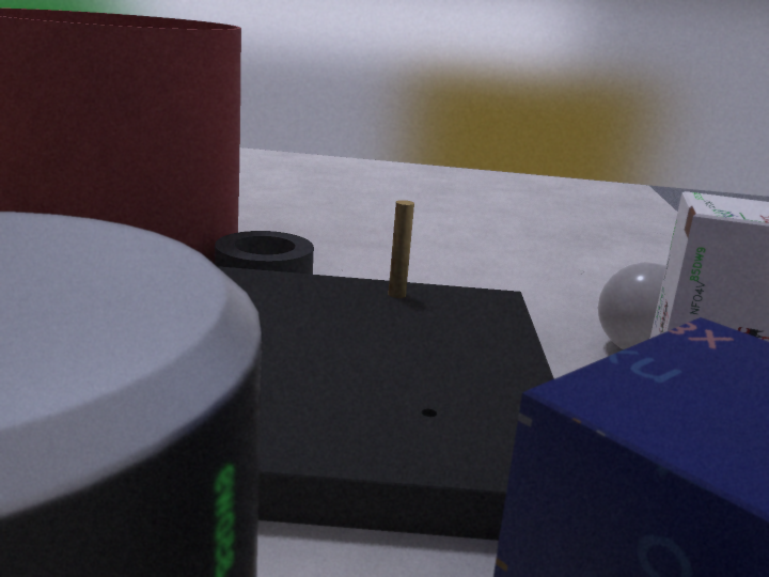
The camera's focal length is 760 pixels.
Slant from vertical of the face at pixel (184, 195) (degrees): 1°
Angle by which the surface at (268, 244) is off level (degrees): 90°
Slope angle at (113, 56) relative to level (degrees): 90°
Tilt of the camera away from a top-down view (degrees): 69°
